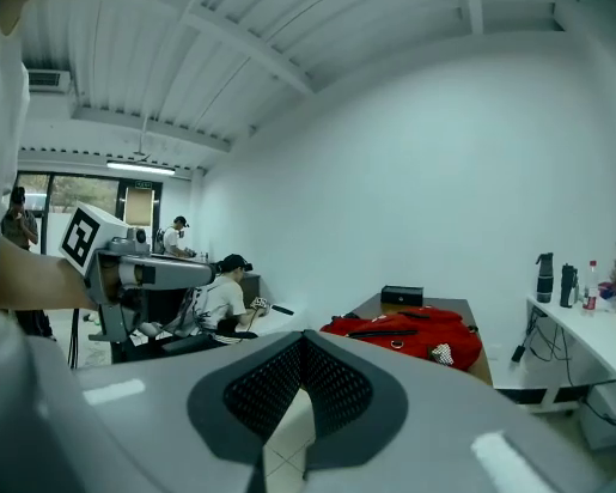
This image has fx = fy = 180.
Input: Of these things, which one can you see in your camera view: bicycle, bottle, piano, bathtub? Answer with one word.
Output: Bottle
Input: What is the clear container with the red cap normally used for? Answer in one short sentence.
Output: It is normally used for holding a drink.
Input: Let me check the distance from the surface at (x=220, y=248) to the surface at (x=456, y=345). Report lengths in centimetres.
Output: 311.3 cm
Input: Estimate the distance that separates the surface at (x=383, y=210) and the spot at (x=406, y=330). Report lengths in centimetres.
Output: 96.5 cm
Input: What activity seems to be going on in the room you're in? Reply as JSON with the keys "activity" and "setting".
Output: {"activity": "people working with hand-held gripper devices and at tables", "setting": "indoor workspace"}
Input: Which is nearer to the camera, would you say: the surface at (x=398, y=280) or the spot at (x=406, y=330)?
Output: the spot at (x=406, y=330)
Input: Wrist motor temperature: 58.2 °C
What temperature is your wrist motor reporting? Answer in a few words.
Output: 58.2 °C
